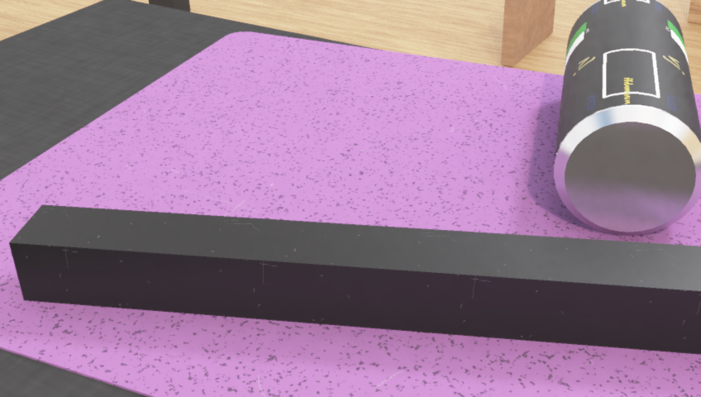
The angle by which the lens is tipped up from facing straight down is 59 deg.
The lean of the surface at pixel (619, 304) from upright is 0 deg.
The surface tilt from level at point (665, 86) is 24 deg.
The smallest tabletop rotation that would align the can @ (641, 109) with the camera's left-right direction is 76 deg.
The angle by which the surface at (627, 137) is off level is 90 deg.
